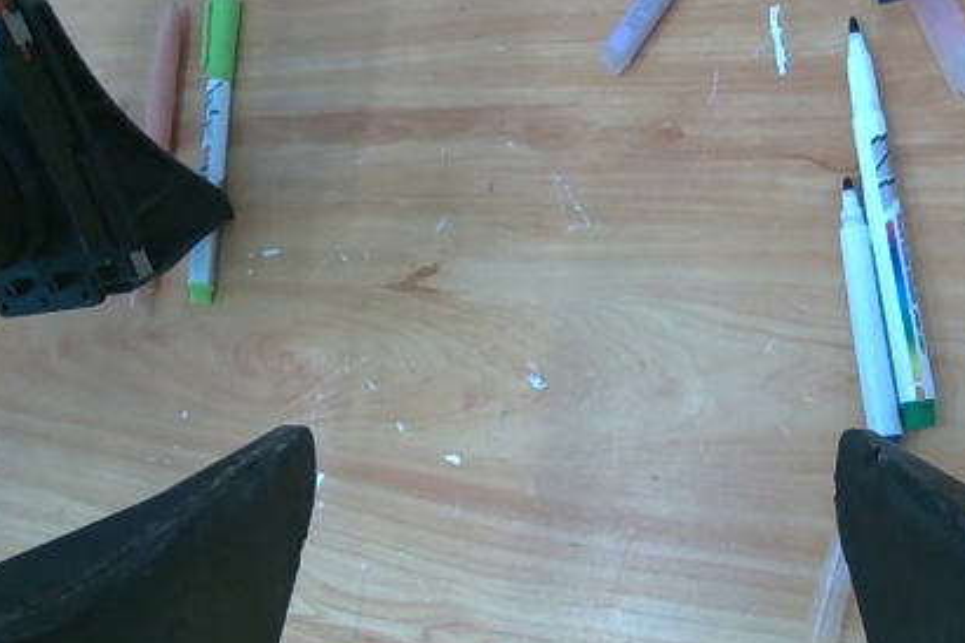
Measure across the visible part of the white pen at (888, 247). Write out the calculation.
True size ≈ 12.9 cm
Edge pixels: (850, 34), (922, 429)
Size in pixels = √((922 - 850)² + (429 - 34)²) = 402 px
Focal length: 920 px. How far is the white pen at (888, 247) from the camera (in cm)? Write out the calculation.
Depth = focal length × true size / size in pixels = 920 × 12.9 / 402 = 29.5 cm
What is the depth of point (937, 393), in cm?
27.4
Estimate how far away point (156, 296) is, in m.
0.41
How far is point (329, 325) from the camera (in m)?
0.36
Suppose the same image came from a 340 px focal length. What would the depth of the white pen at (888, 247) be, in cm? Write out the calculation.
Depth = focal length × true size / size in pixels = 340 × 12.9 / 402 = 10.9 cm
